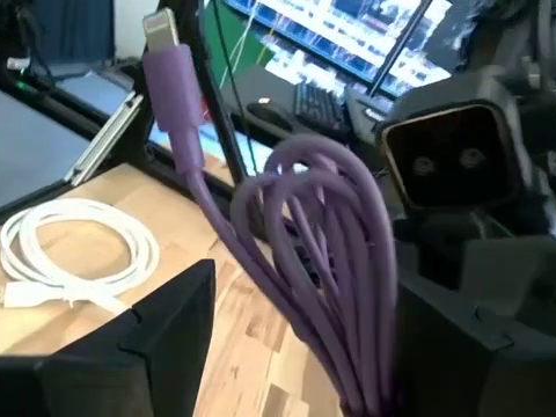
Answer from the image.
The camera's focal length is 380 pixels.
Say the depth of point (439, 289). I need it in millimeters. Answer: approx. 85 mm
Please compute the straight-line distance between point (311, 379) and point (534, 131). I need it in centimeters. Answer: approx. 34.2 cm
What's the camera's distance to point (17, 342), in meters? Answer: approx. 0.288 m
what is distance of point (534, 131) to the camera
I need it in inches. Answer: approx. 5.8 in
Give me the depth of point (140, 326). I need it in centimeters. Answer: approx. 6.5 cm
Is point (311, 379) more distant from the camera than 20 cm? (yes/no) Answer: yes
